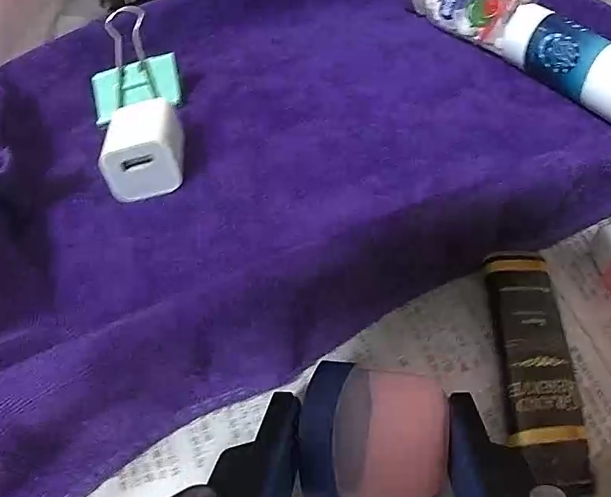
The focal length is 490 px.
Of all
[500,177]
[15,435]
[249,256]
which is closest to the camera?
[15,435]

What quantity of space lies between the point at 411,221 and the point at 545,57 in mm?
140

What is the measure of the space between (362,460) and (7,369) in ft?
0.295

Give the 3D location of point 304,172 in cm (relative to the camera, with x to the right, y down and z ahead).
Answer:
(-0.1, -2.9, 18.2)

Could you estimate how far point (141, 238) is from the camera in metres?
0.169

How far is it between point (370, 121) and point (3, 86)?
0.190 meters

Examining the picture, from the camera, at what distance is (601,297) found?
0.141 m

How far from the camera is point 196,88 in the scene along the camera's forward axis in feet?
0.747

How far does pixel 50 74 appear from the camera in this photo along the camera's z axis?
0.225 meters

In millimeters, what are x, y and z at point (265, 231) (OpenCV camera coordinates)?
(-14, -6, 165)

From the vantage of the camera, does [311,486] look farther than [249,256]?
No

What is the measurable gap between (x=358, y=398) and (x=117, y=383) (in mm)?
58

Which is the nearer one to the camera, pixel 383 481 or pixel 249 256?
pixel 383 481

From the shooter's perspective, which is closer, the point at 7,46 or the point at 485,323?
the point at 485,323

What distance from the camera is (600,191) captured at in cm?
14.3

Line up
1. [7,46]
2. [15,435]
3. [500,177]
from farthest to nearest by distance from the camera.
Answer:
[7,46]
[500,177]
[15,435]

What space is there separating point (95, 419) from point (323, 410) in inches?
2.31

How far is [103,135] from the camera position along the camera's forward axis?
0.212 m

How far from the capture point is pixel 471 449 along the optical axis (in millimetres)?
88

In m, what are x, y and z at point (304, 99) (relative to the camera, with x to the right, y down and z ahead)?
(-0.002, -0.068, 0.213)

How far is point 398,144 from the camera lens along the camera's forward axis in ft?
0.615

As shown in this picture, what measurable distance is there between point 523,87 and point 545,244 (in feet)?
0.333

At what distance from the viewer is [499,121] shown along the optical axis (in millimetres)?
193
